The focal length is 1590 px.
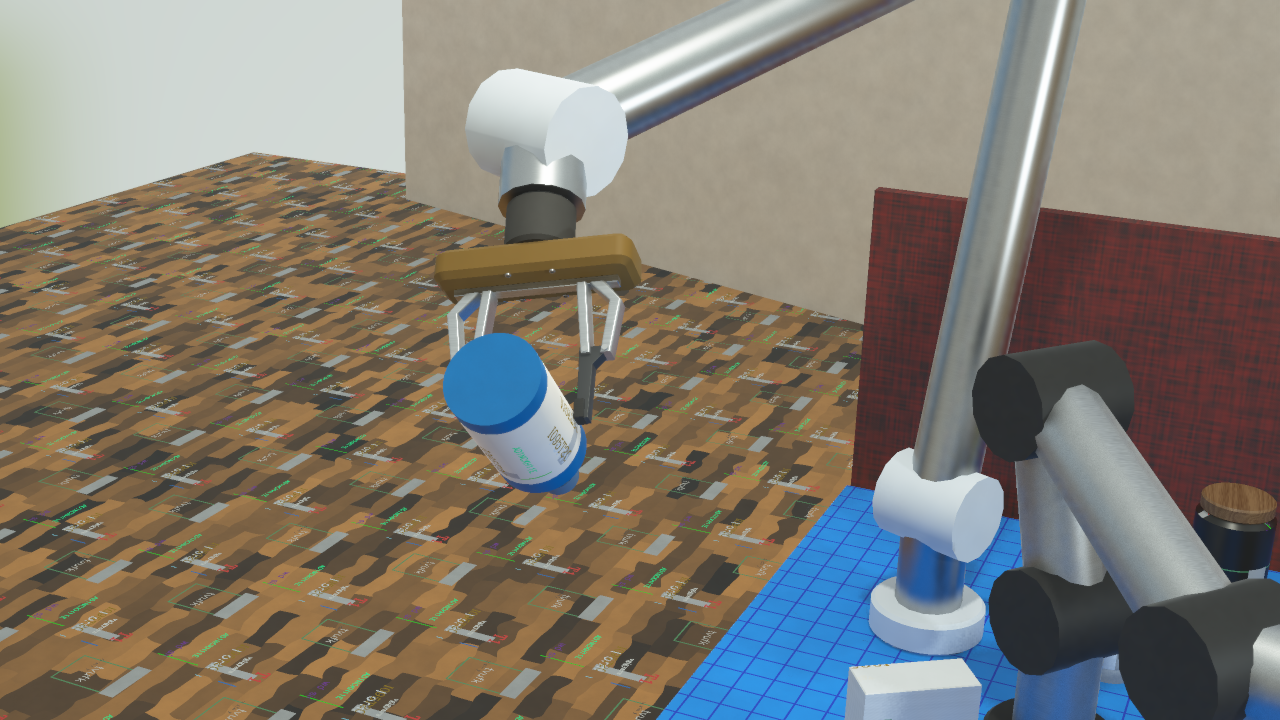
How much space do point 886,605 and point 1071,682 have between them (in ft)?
0.933

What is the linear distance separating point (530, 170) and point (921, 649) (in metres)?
0.666

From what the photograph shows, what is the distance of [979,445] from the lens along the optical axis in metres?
1.533

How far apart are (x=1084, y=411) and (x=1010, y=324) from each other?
0.267 meters

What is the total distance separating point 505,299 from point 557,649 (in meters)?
2.033

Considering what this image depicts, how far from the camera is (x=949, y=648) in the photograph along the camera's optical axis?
61.53 inches

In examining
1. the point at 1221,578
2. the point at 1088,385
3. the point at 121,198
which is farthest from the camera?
the point at 121,198

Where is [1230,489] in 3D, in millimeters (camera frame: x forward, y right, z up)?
(1607, 596, -131)

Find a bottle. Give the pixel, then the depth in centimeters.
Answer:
(516, 413), 104.7 centimeters

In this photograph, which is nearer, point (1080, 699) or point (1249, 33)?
point (1080, 699)

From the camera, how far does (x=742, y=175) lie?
209.23 inches

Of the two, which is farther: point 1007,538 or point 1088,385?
point 1007,538

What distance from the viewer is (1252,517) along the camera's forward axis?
156.0 centimetres

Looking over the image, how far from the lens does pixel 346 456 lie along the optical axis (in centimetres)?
401.2

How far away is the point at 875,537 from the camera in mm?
1815

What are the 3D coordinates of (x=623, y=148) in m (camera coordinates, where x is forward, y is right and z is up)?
(1.252, -0.013, 0.166)

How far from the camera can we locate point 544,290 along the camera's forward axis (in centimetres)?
118.7

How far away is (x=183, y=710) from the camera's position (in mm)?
2904
